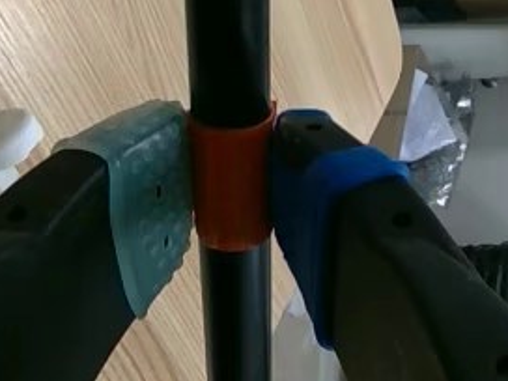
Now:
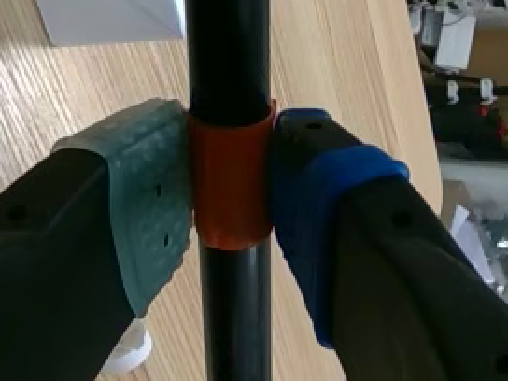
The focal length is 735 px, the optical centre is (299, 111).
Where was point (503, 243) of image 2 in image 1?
[463, 103]
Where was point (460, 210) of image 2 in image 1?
[418, 73]
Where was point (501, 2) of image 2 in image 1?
out of view
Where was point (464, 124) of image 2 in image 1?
out of view
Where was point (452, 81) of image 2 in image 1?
out of view
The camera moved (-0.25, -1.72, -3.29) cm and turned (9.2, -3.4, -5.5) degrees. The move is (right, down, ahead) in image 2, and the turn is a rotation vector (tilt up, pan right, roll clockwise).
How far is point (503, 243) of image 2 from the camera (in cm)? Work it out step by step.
Same point in image 1: (463, 103)
Lens distortion: small
With the camera's turn undone = (463, 103) rotated by (-9.2, 3.4, 5.5) degrees = (506, 241)
Disparity in x = 506 − 503 = 3 px, too small to triangulate
Estimated depth ≈ 227.2 cm
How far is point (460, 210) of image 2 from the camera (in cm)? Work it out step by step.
Same point in image 1: (418, 73)
Lens distortion: small
With the camera's turn undone = (418, 73) rotated by (-9.2, 3.4, 5.5) degrees = (462, 205)
Disparity in y = 205 − 210 = -5 px, too small to triangulate
Estimated depth ≈ 221.4 cm
